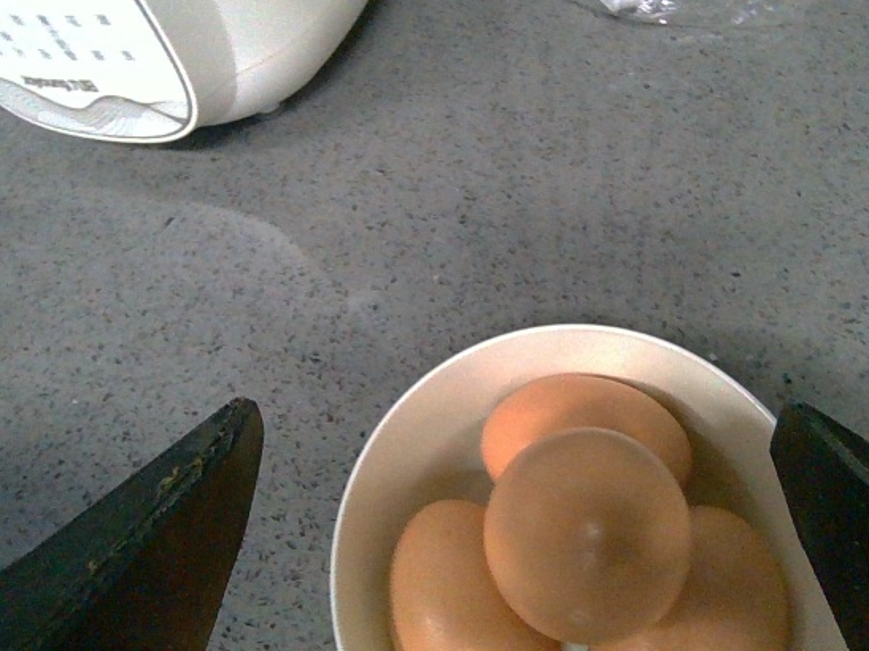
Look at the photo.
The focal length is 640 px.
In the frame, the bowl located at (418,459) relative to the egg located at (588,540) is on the left.
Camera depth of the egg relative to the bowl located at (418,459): closer.
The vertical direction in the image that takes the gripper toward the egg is down.
